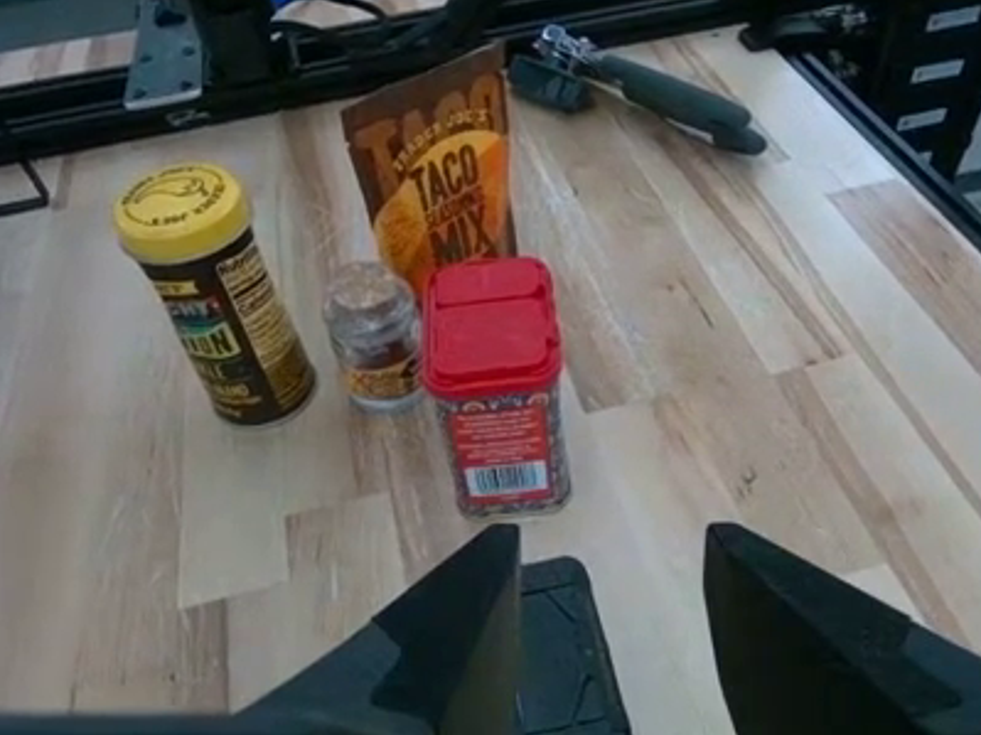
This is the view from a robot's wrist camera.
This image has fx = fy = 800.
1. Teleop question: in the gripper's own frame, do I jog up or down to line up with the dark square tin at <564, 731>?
To aim directly at the dark square tin at <564, 731>, the end effector must shift, in its own frame, down.
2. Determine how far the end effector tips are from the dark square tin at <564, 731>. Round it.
About 0.09 m from the dark square tin at <564, 731>.
